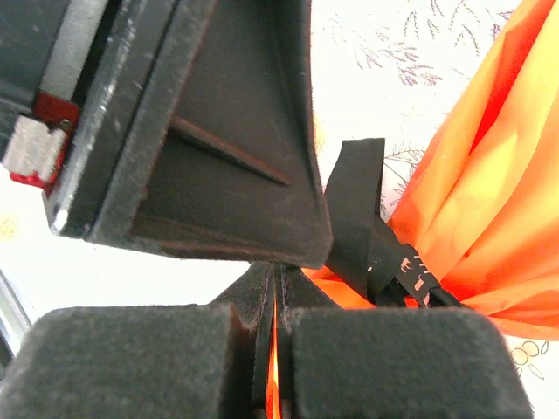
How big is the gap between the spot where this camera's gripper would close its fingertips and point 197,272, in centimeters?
12.6

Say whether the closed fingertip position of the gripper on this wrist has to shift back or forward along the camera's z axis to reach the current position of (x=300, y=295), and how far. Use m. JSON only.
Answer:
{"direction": "back", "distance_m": 0.061}

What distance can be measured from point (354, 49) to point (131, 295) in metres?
0.252

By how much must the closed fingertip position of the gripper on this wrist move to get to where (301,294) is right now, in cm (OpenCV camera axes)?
(0.7, 0.3, -6.0)

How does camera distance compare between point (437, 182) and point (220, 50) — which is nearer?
point (220, 50)

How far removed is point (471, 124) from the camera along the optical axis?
0.188 metres

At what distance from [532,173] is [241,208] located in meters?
0.166

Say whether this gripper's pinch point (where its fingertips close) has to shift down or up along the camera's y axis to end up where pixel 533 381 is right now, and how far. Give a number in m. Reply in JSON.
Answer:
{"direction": "down", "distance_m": 0.082}

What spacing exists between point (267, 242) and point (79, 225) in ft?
0.168

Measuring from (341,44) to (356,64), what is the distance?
2.1cm

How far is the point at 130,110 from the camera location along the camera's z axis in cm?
5.3

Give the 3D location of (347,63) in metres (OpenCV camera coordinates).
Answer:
(0.049, -0.107, 0.252)

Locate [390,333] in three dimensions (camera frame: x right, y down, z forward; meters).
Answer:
(0.011, 0.012, 0.033)

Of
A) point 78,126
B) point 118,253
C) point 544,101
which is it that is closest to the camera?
point 78,126

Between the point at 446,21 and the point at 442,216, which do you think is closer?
the point at 442,216

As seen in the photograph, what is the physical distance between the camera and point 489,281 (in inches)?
6.87

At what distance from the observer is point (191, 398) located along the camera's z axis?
0.029 metres

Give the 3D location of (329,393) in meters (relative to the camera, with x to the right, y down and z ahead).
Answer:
(0.004, 0.016, 0.030)

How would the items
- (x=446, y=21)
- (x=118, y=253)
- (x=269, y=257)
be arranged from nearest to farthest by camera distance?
(x=269, y=257)
(x=446, y=21)
(x=118, y=253)

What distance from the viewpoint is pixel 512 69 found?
7.49 inches

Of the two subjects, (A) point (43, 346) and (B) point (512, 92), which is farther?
(B) point (512, 92)

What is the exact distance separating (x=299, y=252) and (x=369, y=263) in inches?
2.13

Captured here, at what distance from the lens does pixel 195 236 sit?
0.076 meters

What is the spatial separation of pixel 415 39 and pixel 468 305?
0.606ft

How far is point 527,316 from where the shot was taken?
0.552 ft

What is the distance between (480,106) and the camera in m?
0.189

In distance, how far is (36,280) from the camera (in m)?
0.287
